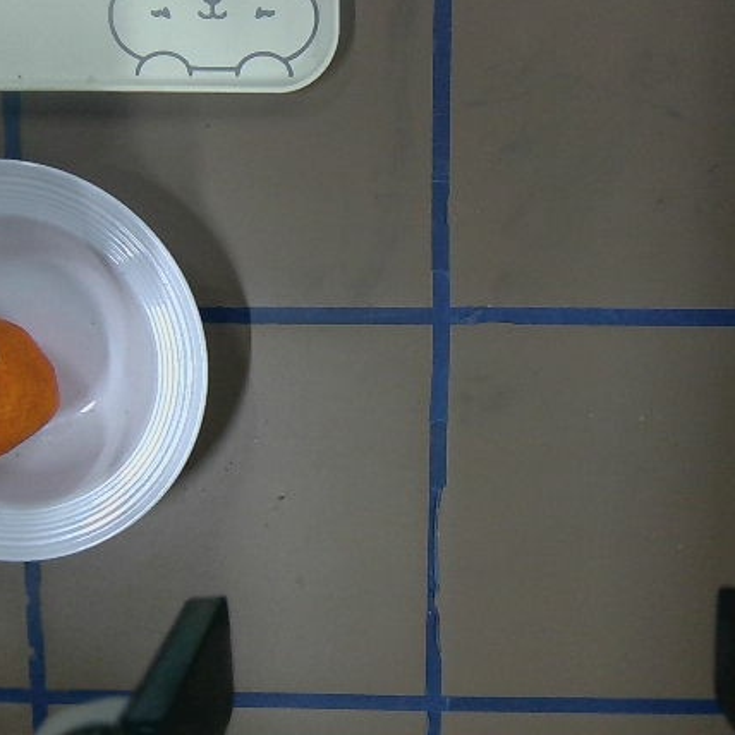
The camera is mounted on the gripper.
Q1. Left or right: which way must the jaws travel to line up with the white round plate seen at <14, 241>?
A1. Left.

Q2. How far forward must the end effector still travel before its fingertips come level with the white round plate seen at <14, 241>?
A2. 11 inches.

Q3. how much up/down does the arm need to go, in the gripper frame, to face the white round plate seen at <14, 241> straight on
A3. Up 3 inches.

